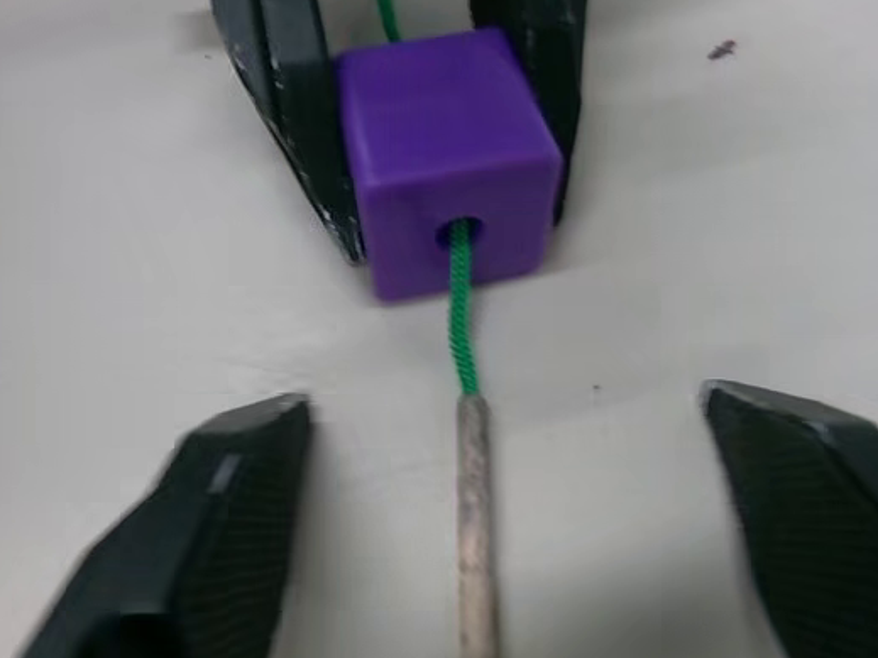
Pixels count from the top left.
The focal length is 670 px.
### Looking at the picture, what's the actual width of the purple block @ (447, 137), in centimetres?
2.9

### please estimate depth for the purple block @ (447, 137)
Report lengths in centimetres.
9.6

